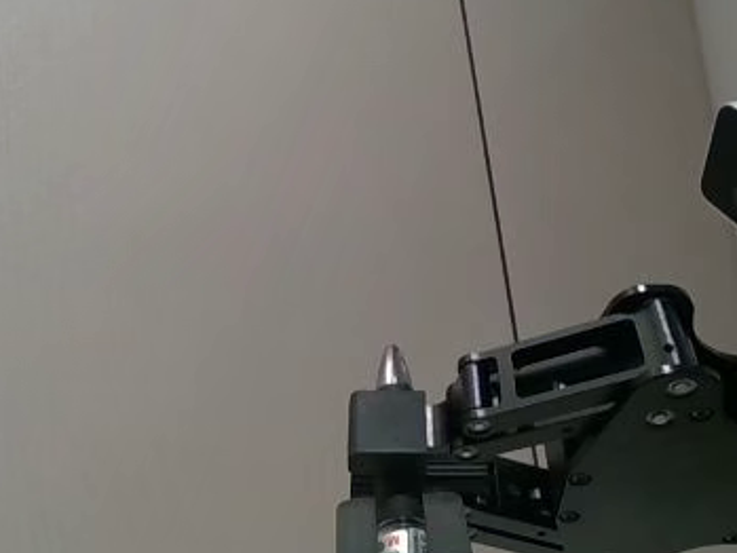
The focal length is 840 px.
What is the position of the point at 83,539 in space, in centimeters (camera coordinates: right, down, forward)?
(-10.2, 9.4, 30.1)

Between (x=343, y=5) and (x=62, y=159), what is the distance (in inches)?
7.87

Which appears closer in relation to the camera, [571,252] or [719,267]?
[571,252]

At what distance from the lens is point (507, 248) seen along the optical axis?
0.532 metres

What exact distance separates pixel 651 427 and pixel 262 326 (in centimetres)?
22.4

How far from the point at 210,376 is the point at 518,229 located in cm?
26.5

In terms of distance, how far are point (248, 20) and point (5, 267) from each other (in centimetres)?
17.4

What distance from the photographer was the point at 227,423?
0.355m

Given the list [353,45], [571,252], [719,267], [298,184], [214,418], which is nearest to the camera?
[214,418]

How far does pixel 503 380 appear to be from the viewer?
18.1 centimetres

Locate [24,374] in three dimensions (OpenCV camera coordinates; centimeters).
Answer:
(-12.1, 3.5, 29.4)

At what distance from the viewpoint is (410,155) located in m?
0.476

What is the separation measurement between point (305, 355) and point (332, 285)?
40mm

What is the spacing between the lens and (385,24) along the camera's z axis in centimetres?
47.6

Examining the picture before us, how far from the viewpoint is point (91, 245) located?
1.051 ft

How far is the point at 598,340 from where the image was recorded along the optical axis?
18.1 centimetres

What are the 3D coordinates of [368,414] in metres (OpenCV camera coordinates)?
(0.000, 0.031, 0.189)

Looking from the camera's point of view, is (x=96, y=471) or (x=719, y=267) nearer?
(x=96, y=471)

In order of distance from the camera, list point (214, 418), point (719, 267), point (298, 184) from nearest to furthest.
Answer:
point (214, 418)
point (298, 184)
point (719, 267)

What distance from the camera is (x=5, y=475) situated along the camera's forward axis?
284mm

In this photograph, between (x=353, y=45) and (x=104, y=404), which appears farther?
(x=353, y=45)

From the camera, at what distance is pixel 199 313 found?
13.91 inches

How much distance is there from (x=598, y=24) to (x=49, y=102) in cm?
50.0
